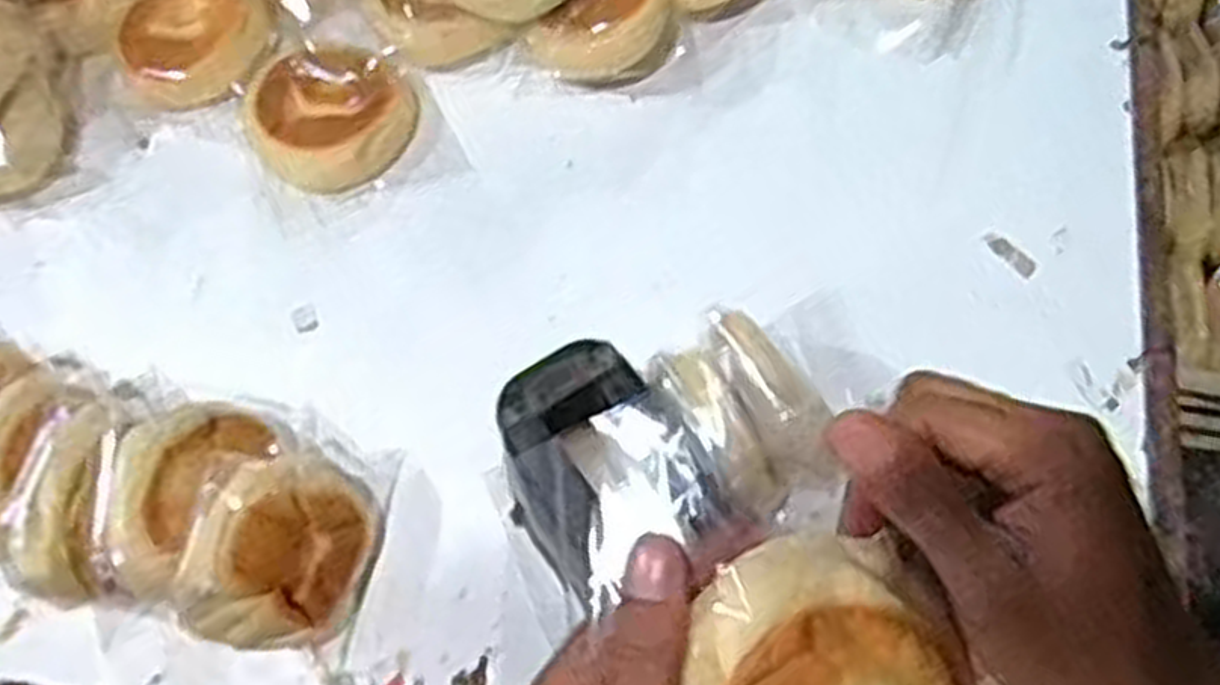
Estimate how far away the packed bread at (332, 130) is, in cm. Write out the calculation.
Edge pixels: (244, 120), (420, 120)
True size ≈ 10.8 cm
Size in the image = 420 − 244 = 176 px
Focal length ≈ 1200 px
Distance from the camera = focal length × true size ÷ size in the image = 1200 × 10.8 ÷ 176 = 73.6 cm
